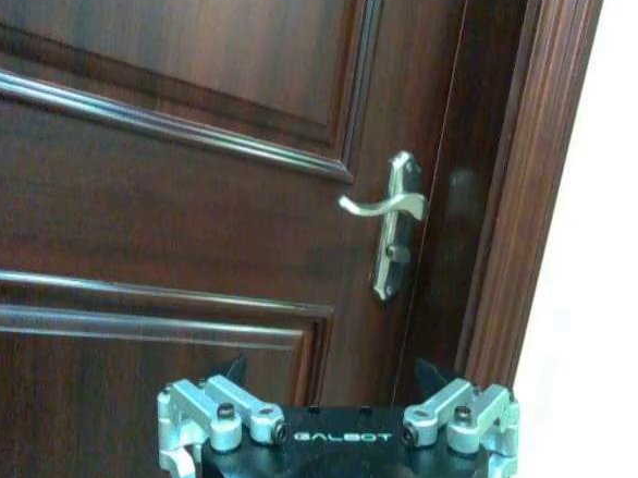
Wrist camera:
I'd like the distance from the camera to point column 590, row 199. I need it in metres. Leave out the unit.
0.463
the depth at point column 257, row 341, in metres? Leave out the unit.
0.441
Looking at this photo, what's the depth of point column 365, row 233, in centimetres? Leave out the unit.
46.7
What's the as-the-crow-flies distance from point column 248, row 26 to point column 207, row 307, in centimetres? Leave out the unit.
23.9
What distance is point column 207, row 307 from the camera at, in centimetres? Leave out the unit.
41.1
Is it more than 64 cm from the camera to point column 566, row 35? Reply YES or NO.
NO
